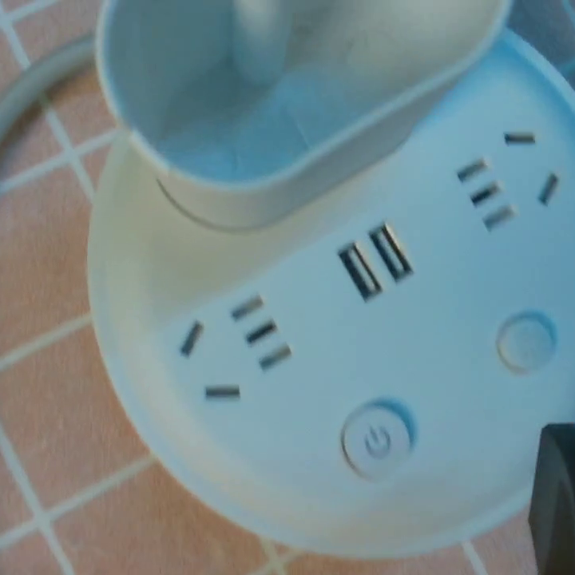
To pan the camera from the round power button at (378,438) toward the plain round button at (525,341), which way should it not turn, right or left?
Left.

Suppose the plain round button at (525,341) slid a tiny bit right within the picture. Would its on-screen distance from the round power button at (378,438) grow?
Yes.

